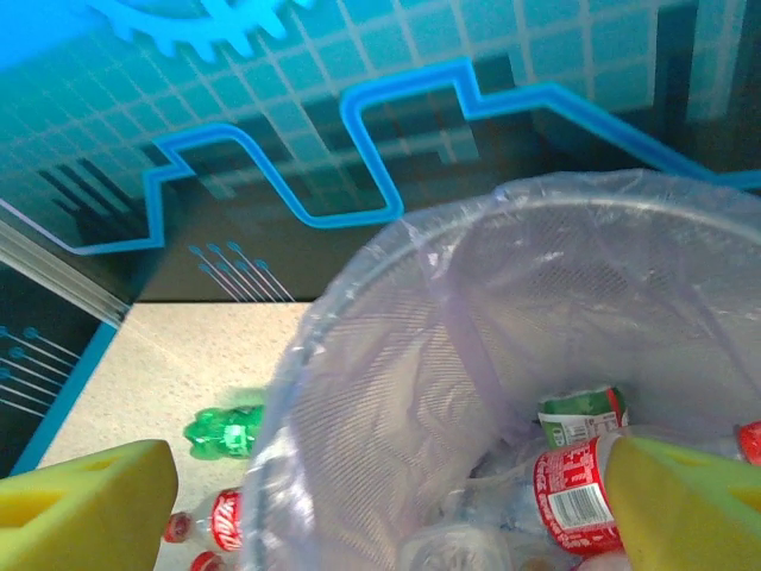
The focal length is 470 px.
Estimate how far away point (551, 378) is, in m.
0.361
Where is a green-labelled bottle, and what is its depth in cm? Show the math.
Location: (580, 416)
Edge pixels: (541, 426), (624, 405)
Span in pixels = sqrt((624 - 541)^2 + (426 - 405)^2) = 86 px
Physical span: about 6.0 cm
Distance = focal length * physical span / span in pixels = 470 * 6.0 / 86 = 32.8 cm
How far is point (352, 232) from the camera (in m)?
0.525
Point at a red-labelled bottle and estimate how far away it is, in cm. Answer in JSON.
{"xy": [571, 490], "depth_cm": 26.9}
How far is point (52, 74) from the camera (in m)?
0.436
